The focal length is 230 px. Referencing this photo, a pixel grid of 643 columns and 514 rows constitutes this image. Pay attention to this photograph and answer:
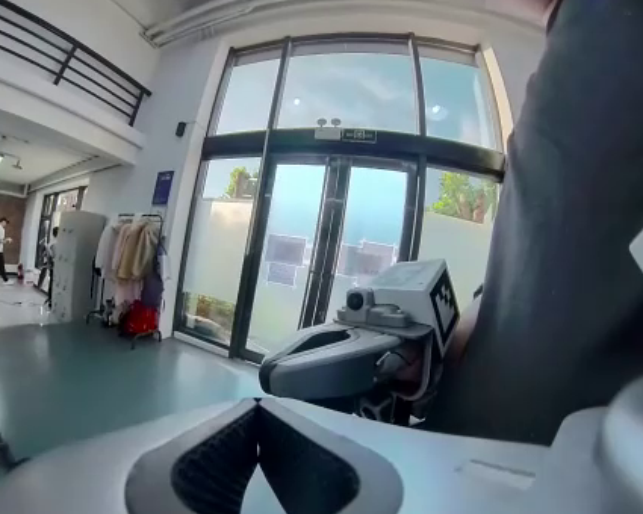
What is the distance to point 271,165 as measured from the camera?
2.433m

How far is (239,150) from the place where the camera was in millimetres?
2472

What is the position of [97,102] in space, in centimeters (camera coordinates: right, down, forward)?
(-273.3, -226.7, 183.2)

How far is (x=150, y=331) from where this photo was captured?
6.282ft

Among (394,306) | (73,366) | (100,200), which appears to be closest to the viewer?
(394,306)

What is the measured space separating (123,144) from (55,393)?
295.4 centimetres

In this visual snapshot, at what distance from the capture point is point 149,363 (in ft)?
5.034

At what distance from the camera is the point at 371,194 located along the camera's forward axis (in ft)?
7.496

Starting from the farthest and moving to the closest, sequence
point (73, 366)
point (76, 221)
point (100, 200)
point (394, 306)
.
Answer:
point (100, 200)
point (76, 221)
point (73, 366)
point (394, 306)

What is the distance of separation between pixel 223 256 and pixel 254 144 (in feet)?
4.403

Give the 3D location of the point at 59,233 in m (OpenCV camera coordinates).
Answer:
(-3.738, -0.523, 1.974)

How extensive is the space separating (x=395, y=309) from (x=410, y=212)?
86.93 inches

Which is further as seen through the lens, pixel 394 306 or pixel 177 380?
pixel 177 380

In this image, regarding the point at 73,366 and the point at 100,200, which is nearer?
the point at 73,366

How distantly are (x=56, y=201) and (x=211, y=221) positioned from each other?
4795 mm

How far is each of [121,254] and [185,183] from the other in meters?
1.108

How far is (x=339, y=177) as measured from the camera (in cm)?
232.4

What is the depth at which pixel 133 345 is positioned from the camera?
5.584 feet

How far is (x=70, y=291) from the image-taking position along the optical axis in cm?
183.6

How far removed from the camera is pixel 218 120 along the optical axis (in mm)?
2552

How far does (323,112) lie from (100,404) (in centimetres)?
331.5

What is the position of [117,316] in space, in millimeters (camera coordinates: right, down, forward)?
(-2215, 619, 1792)

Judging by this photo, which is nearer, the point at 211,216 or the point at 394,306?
the point at 394,306
